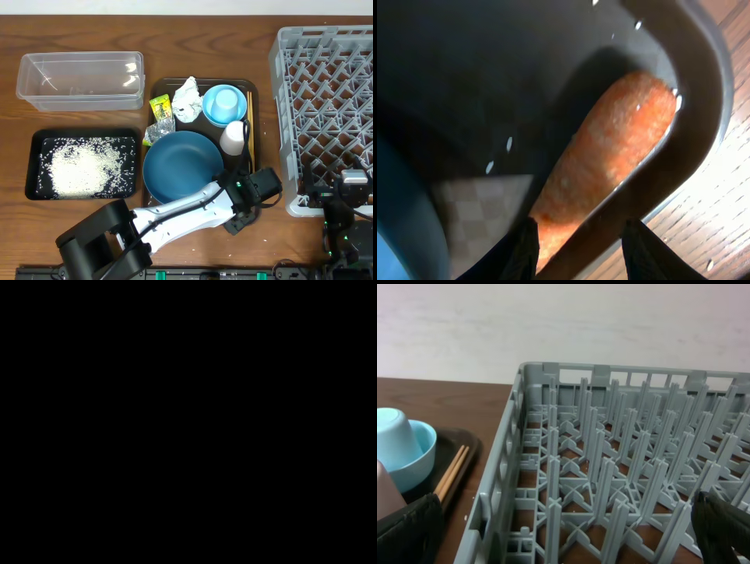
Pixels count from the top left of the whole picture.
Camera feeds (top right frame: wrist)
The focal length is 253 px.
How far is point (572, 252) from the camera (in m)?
0.130
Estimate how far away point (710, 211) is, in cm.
13.1
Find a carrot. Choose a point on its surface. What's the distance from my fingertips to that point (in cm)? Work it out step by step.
Where the fingertips would meet: at (575, 229), depth: about 9.5 cm
Carrot: at (599, 163), depth: about 9.0 cm
Forward = object depth - fingertip depth = 9.0 - 9.5 = -0.5 cm
Right of the fingertips: about 0.9 cm
Down from the fingertips: about -2.6 cm
Total distance = sqrt(forward^2 + right^2 + down^2) = sqrt((-0.5)^2 + 0.9^2 + (-2.6)^2) = 2.8 cm
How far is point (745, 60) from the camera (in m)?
0.104
